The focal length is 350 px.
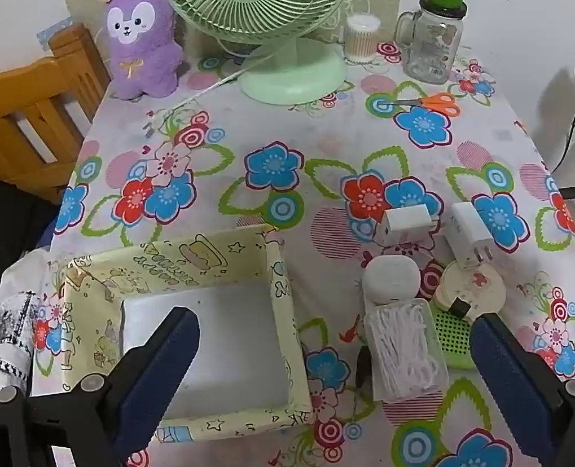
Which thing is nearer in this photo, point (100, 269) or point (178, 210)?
point (100, 269)

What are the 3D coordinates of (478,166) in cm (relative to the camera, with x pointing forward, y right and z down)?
(40.3, 25.2, -8.8)

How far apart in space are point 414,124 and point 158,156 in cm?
36.5

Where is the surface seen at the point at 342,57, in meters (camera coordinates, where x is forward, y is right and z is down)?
(0.534, 0.088, -0.301)

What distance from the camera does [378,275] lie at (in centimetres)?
30.6

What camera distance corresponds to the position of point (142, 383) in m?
0.079

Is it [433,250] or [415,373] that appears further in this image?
[433,250]

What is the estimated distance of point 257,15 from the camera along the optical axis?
32.7cm

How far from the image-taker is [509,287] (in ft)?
1.055

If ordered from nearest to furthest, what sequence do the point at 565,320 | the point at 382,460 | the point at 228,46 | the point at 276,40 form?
the point at 382,460
the point at 565,320
the point at 276,40
the point at 228,46

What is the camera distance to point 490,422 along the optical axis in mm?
257

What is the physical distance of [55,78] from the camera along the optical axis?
20.02 inches

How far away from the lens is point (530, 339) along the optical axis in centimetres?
29.0

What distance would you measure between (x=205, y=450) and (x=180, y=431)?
103mm

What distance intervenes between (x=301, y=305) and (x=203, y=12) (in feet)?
1.112

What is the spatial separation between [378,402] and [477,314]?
0.127m

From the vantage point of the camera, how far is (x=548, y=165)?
0.680m

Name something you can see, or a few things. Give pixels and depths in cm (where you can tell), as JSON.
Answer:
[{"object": "white round case", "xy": [391, 278], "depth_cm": 30.2}, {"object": "purple plush", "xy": [139, 34], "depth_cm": 43.3}, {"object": "swab jar", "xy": [362, 37], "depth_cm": 48.0}, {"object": "flowered table", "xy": [272, 181], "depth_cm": 41.7}, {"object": "glass mug jar", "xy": [434, 37]}, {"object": "yellow patterned box", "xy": [198, 257], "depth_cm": 29.7}]
